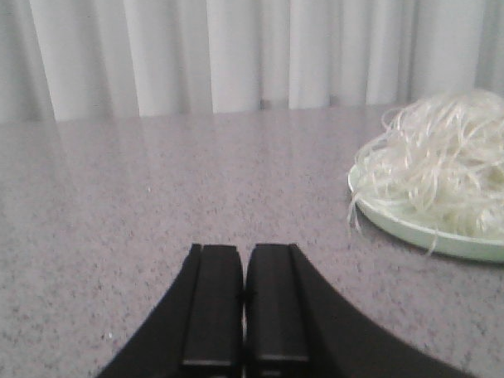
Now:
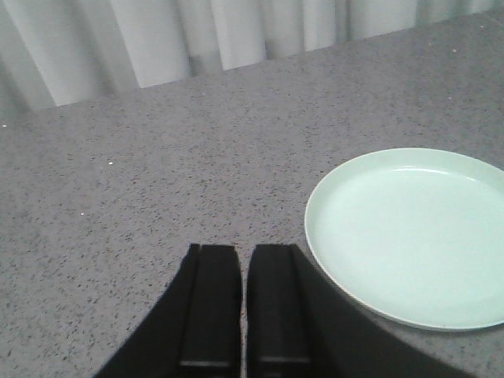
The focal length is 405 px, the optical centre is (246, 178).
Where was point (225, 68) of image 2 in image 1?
[290, 112]
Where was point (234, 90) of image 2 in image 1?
[296, 123]
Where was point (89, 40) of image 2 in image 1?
[182, 73]
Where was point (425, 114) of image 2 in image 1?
hidden
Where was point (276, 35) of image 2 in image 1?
[340, 92]
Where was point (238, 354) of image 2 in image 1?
on the gripper
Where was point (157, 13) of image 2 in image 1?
[243, 56]
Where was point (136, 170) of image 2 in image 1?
[199, 156]
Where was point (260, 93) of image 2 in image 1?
[320, 125]
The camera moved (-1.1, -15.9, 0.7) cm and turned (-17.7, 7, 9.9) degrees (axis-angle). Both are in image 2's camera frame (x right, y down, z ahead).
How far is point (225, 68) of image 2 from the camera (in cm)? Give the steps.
In image 1: (290, 112)
Lens distortion: small
Corrected for the turn = (290, 112) rotated by (17.7, -7, -9.9) degrees = (217, -30)
Parallax in y = -30 - 68 = -98 px
Pixels from centre = -30 - 178 = -208 px
Depth = (focal length · move down - pixels from centre · move ahead) / parallax = (405 · (-15.9) - (-208) · 0.7) / (-98) = (-6439.5 - (-145.6)) / (-98) = -6293.9 / (-98) = 64.2 cm
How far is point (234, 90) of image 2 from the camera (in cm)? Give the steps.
In image 1: (296, 123)
Lens distortion: small
Corrected for the turn = (296, 123) rotated by (17.7, -7, -9.9) degrees = (226, -18)
Parallax in y = -18 - 90 = -108 px
Pixels from centre = -18 - 178 = -196 px
Depth = (focal length · move down - pixels from centre · move ahead) / parallax = (405 · (-15.9) - (-196) · 0.7) / (-108) = (-6439.5 - (-137.2)) / (-108) = -6302.3 / (-108) = 58.4 cm
